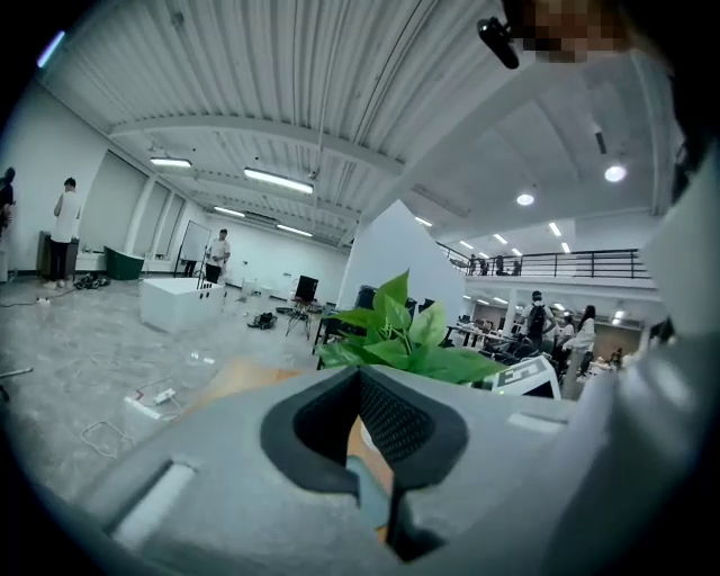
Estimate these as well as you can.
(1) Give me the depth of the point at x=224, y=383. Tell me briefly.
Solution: Maybe 0.57 m.
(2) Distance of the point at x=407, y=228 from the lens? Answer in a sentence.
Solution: I'd say 4.19 m.
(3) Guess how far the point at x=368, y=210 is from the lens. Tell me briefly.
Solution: Close to 3.14 m.
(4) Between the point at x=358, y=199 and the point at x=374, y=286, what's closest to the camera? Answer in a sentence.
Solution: The nearer one is the point at x=358, y=199.
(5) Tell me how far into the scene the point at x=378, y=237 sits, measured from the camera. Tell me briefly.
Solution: Close to 3.79 m.
